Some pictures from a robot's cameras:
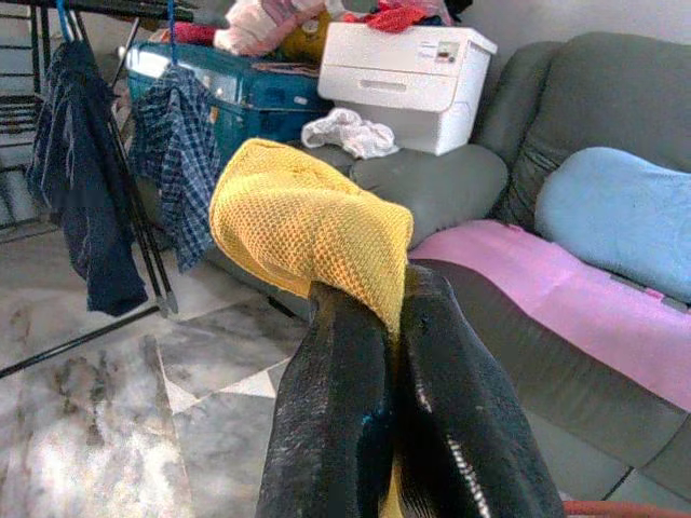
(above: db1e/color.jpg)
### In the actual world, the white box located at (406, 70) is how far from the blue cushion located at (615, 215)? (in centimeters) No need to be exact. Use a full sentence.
The vector from the white box located at (406, 70) to the blue cushion located at (615, 215) has a length of 59 cm.

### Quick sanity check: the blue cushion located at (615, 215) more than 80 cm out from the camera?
yes

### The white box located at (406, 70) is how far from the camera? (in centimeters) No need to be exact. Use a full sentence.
The distance between the lens and the white box located at (406, 70) is 101 cm.

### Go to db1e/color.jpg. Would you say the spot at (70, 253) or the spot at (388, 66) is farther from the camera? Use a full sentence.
From the camera's viewpoint, the farther of the spot at (70, 253) and the spot at (388, 66) is the spot at (388, 66).

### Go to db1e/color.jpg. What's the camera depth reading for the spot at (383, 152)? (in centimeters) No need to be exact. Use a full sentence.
From where the picture was taken, the spot at (383, 152) is about 101 cm away.

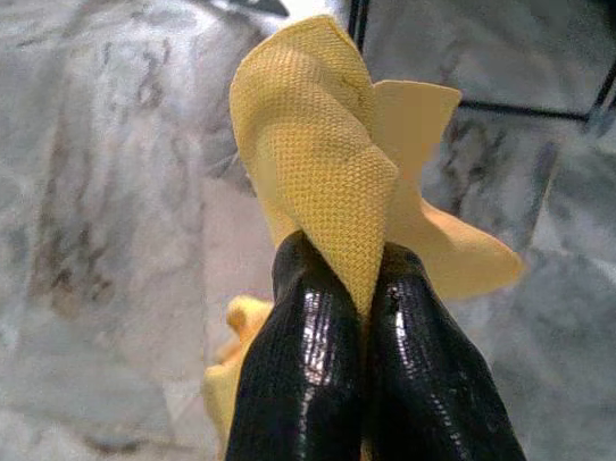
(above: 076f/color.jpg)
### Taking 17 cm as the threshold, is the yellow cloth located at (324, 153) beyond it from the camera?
no

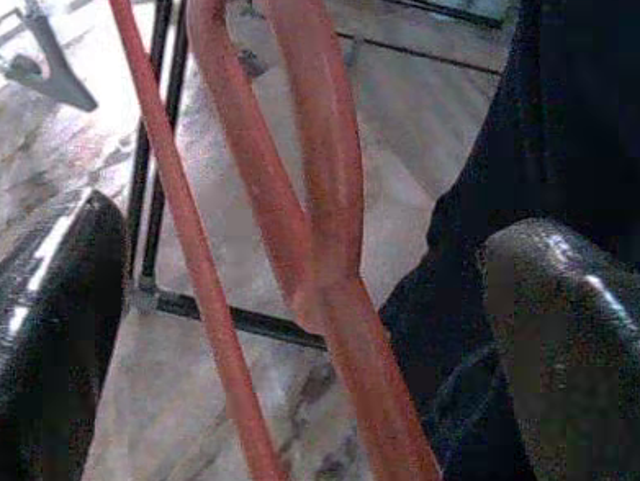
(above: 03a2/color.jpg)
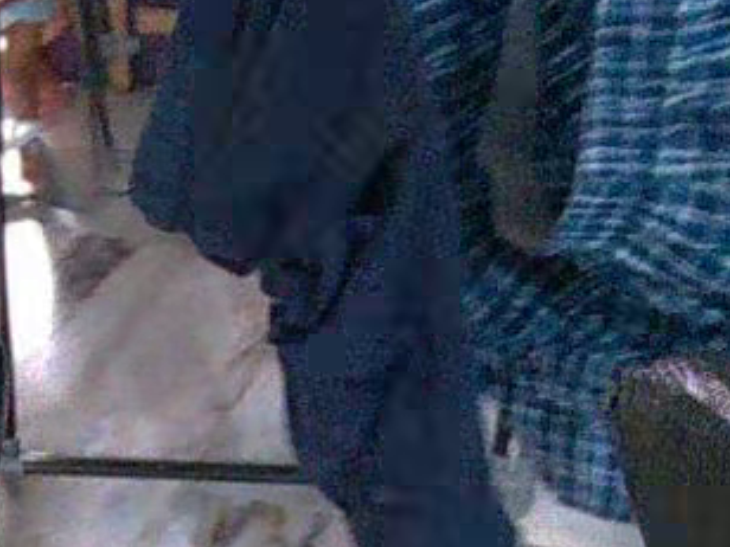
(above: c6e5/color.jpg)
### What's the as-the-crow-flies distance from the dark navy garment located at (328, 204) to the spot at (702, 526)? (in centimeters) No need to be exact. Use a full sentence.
The Euclidean distance from the dark navy garment located at (328, 204) to the spot at (702, 526) measures 34 cm.

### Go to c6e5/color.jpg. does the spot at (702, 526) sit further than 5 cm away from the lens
yes

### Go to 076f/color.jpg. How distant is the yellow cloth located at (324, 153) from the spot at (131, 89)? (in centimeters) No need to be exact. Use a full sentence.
The spot at (131, 89) and the yellow cloth located at (324, 153) are 106 cm apart.

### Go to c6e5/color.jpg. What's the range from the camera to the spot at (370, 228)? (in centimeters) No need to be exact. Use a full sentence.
From where the picture was taken, the spot at (370, 228) is about 42 cm away.

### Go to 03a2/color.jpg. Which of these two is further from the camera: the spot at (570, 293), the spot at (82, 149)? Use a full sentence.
In terms of distance to the camera, between the spot at (570, 293) and the spot at (82, 149) the larger belongs to the spot at (82, 149).

